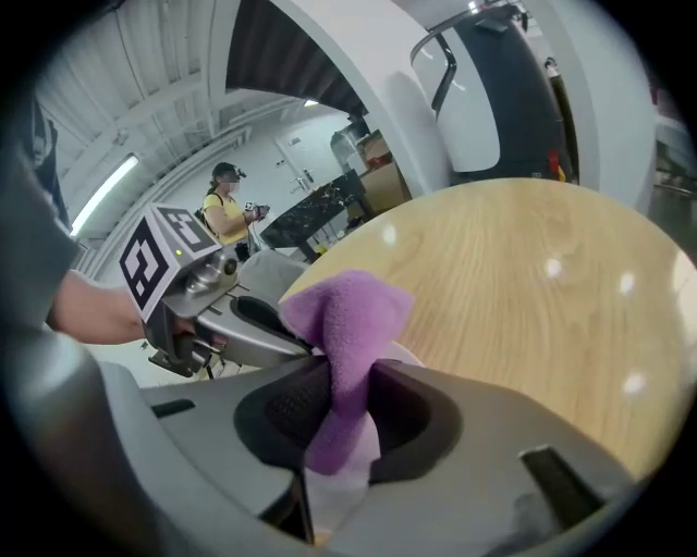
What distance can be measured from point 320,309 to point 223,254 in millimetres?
118

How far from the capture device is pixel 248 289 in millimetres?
176

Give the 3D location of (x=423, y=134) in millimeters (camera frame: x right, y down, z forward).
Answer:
(438, -842, 729)

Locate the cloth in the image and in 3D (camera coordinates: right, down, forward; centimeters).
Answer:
(349, 314), at (0.0, 2.2, 9.5)

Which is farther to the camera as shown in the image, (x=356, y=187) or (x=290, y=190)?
(x=290, y=190)

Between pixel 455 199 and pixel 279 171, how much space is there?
3.386 metres

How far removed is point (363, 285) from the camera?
0.099 meters

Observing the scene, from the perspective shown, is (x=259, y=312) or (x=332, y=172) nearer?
(x=259, y=312)

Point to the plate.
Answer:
(331, 502)

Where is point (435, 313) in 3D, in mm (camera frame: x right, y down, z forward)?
(74, 31, 129)

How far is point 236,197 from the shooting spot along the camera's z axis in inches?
93.33

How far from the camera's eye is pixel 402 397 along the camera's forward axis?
6.6cm

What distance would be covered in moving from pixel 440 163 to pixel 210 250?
4.101 feet

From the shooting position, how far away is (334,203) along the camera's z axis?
0.748m

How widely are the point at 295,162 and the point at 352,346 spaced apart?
3670mm

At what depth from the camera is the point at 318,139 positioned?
285.6cm

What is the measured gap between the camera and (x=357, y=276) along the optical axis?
10.1 centimetres

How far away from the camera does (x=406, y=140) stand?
26.28 inches

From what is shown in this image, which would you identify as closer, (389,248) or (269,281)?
(389,248)
